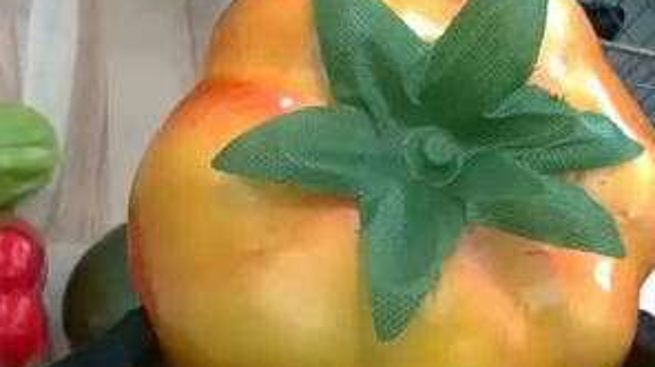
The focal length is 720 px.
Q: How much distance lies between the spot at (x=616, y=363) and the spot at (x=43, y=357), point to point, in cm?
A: 20.8
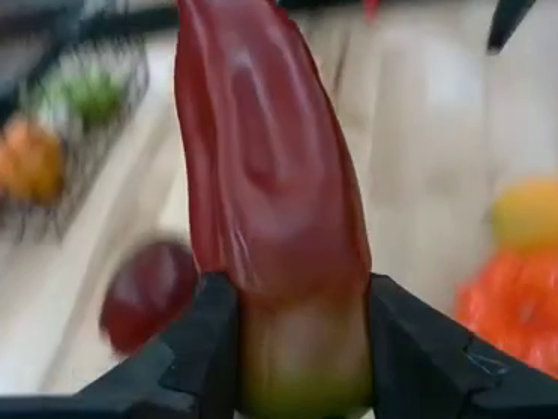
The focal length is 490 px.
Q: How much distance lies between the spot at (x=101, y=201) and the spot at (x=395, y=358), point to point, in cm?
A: 41.1
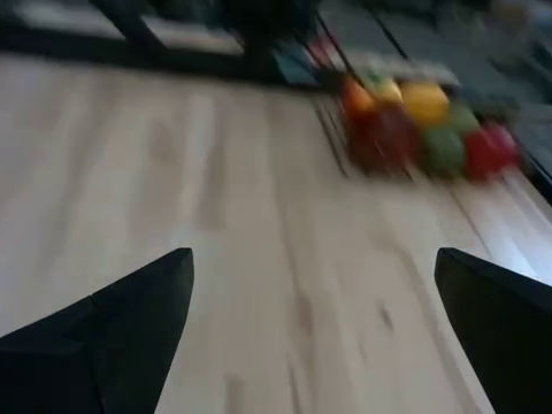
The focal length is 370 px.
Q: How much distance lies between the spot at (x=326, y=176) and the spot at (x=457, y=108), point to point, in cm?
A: 22.6
